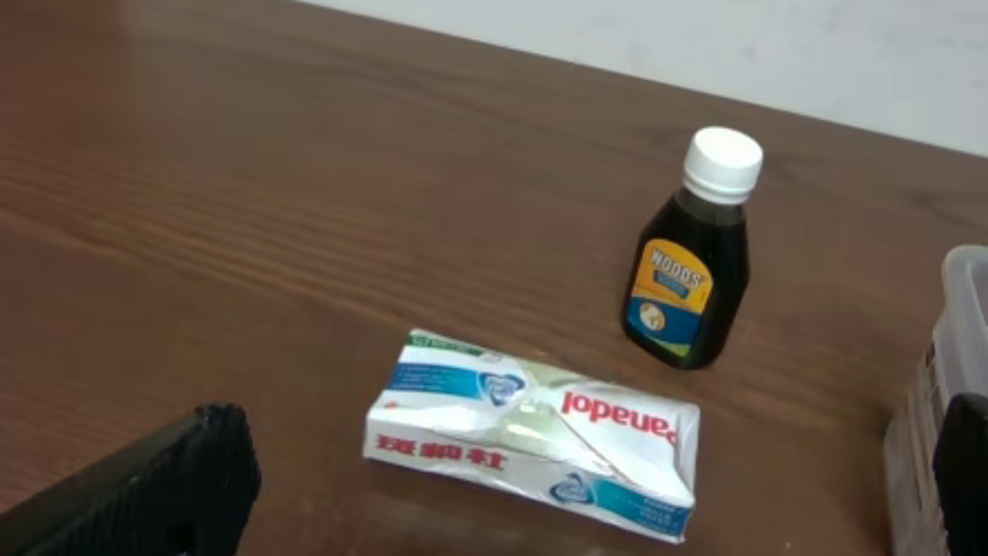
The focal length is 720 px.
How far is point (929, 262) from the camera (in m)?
0.452
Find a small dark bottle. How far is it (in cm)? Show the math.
Location: (690, 278)
Edge pixels: (645, 229), (746, 262)
Span in the image = sqrt((746 - 645)^2 + (262 - 229)^2) = 106 px
Real span: about 4.6 cm
Distance from the camera = focal length * real span / span in the image = 720 * 4.6 / 106 = 31.2 cm
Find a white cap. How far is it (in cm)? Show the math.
Location: (718, 169)
Edge pixels: (687, 154), (756, 177)
Span in the image = sqrt((756 - 687)^2 + (177 - 154)^2) = 73 px
Real span: about 3.0 cm
Distance from the camera = focal length * real span / span in the image = 720 * 3.0 / 73 = 29.6 cm
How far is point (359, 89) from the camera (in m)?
0.529
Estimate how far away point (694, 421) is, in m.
0.281
